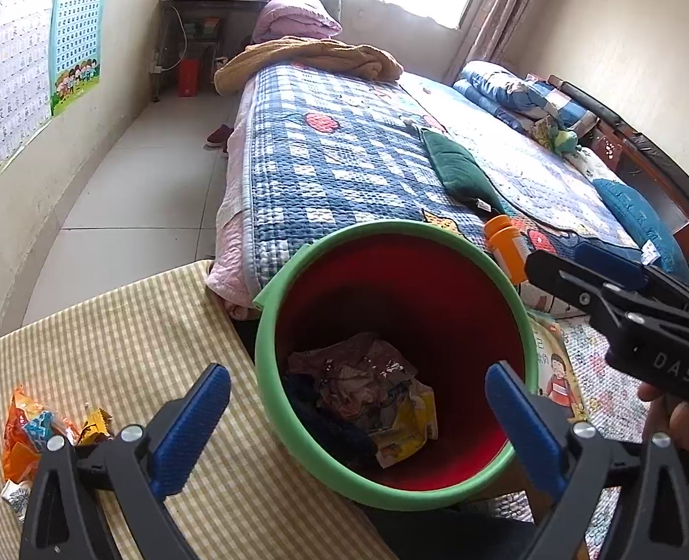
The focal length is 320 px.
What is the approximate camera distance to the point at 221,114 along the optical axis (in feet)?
5.248

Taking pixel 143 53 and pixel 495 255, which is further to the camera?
pixel 143 53

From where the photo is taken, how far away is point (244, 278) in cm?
32.3

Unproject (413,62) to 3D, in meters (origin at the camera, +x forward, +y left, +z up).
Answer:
(2.202, -0.569, 1.863)

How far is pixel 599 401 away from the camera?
431 mm

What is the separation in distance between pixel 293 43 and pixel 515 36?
2351 millimetres

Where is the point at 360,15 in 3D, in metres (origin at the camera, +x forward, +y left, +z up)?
(1.791, -0.092, 2.027)

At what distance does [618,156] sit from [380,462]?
85.20 inches

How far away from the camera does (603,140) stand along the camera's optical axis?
4.576ft

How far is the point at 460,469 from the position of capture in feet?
0.724

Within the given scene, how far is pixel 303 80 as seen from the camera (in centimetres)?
86.4

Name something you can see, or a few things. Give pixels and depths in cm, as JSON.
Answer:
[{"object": "picture book", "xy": [556, 364], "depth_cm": 45.4}, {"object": "checked tablecloth", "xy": [104, 345], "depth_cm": 25.5}, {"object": "orange bottle", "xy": [506, 249], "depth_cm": 45.8}, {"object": "blue checked quilt", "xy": [341, 160], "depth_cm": 53.1}]

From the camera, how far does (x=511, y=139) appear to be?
3.986 ft

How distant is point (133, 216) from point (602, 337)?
149.2 cm

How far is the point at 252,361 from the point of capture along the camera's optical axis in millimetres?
309

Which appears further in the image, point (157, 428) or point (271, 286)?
point (271, 286)

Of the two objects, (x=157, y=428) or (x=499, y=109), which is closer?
(x=157, y=428)

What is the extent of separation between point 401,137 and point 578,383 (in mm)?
688
